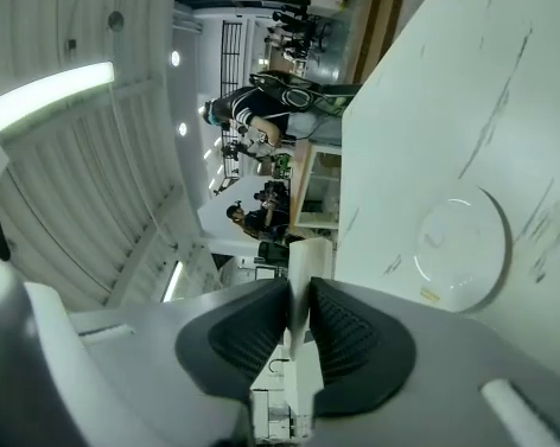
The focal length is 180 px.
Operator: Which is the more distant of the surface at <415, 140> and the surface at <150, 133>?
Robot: the surface at <150, 133>
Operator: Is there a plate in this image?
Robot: yes
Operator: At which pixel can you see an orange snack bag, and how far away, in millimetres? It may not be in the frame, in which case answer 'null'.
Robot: null
